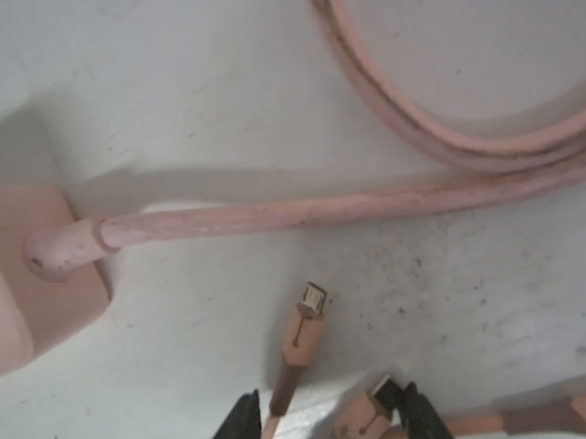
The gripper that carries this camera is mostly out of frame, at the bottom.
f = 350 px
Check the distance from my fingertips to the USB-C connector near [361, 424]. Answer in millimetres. roughly 9 mm
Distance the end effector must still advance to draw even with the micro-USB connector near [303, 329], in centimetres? About 1.1 cm along the axis.
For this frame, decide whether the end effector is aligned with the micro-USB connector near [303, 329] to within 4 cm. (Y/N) Y.
